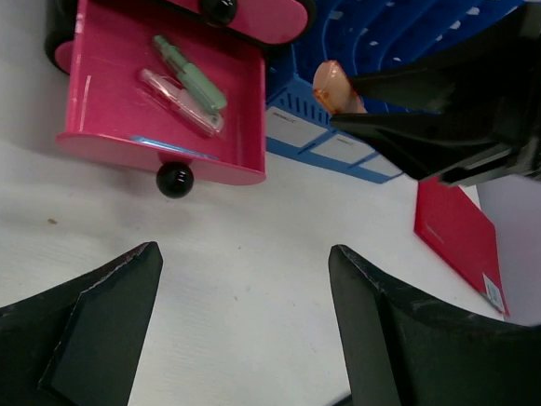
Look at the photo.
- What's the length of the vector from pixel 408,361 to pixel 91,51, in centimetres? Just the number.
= 31.1
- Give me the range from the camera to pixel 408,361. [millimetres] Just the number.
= 71
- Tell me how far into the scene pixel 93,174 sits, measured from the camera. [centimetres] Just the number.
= 32.8
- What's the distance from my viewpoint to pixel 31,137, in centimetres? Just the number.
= 30.4
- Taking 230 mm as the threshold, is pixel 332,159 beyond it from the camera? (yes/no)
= yes
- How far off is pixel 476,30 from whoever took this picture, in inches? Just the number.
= 19.3
